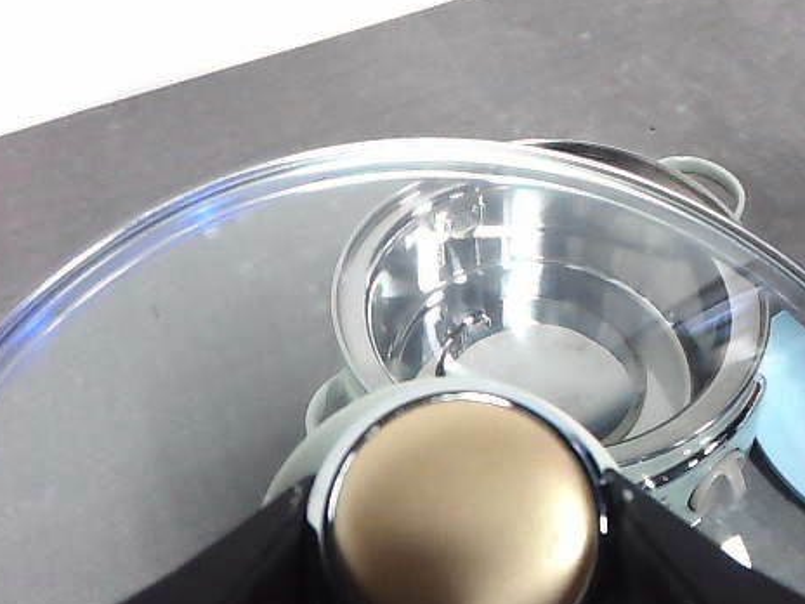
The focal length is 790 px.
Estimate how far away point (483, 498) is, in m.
0.108
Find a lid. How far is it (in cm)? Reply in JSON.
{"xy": [122, 422], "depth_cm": 55.7}
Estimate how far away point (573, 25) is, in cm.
83.4
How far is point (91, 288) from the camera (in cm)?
18.6
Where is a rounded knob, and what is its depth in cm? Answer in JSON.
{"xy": [465, 518], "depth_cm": 10.7}
